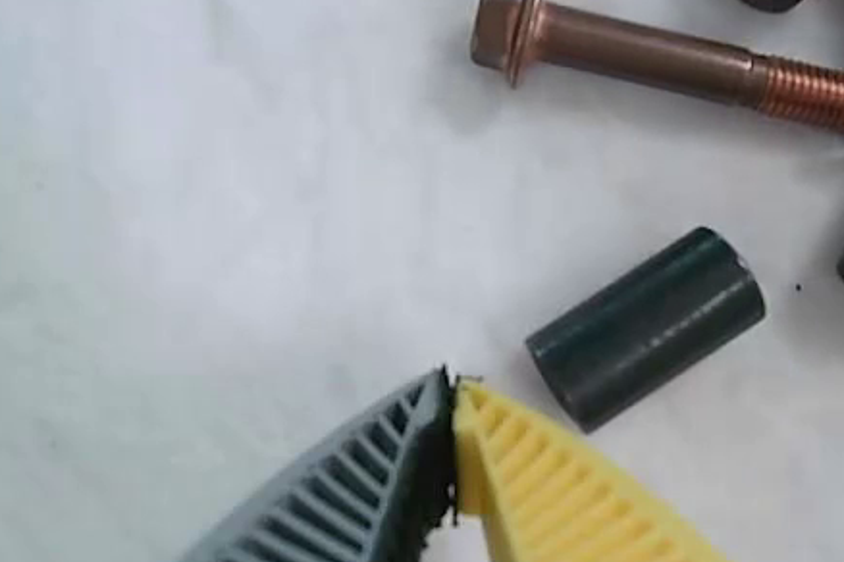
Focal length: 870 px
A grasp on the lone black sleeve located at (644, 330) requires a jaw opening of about 1.8 centimetres.
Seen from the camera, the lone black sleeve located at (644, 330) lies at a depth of 14.1 centimetres.
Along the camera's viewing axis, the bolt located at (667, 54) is 14.7 centimetres out.
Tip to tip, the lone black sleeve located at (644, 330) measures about 3.8 centimetres.
